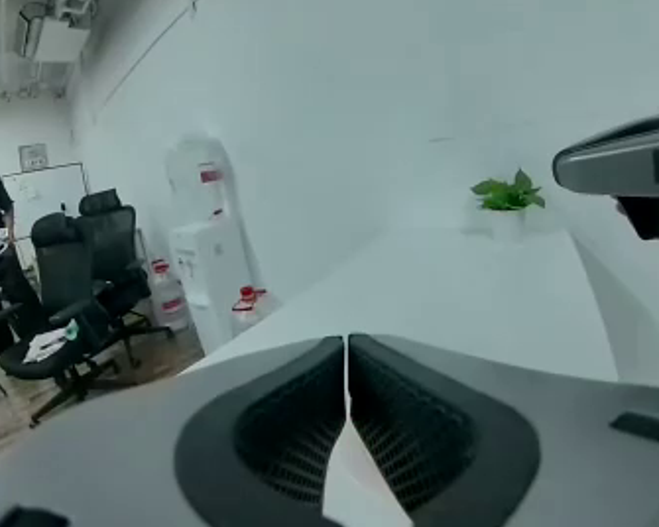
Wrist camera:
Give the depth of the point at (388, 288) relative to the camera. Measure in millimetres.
721 millimetres

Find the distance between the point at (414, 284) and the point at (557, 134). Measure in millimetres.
590 millimetres

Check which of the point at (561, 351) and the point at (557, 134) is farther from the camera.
the point at (557, 134)

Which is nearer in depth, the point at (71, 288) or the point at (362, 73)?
the point at (362, 73)

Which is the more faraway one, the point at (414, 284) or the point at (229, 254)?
the point at (229, 254)

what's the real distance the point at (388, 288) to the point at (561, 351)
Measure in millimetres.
408 millimetres

